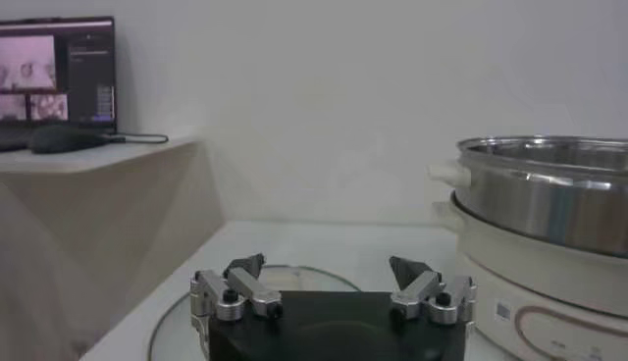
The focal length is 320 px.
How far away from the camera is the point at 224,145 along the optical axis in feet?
2.43

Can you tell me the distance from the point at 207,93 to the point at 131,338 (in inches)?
19.94

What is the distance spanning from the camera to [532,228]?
31.3 cm

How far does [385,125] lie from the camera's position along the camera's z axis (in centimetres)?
69.7

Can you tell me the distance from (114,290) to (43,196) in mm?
301

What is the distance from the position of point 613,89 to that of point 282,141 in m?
0.68

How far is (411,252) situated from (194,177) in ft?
1.69

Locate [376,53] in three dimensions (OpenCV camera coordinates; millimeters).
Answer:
(126, -267, 670)

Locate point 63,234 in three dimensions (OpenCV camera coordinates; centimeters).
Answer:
(-66.1, 13.9, 83.6)

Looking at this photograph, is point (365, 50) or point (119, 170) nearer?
point (365, 50)

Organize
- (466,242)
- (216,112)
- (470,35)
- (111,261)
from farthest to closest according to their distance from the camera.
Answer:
(111,261) → (216,112) → (470,35) → (466,242)

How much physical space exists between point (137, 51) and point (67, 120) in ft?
0.72

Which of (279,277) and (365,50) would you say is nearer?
(279,277)

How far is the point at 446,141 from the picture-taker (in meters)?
0.69

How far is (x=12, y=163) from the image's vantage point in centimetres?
42.7

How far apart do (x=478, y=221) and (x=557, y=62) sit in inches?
19.34

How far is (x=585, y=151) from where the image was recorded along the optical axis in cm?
45.8

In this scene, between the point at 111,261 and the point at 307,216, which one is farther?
the point at 111,261

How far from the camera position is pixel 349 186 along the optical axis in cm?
73.3

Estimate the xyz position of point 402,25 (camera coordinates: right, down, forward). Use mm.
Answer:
(178, -317, 654)

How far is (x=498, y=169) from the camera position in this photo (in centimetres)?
33.4

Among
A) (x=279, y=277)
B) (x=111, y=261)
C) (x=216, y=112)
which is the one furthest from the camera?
(x=111, y=261)

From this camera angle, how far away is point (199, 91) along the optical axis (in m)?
0.72
